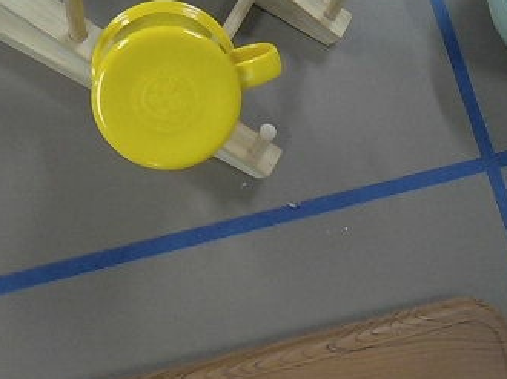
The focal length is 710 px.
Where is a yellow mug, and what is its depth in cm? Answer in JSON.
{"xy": [172, 77], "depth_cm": 29.4}
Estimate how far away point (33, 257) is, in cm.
36.7
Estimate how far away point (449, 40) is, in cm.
44.4
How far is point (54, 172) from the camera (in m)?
0.378
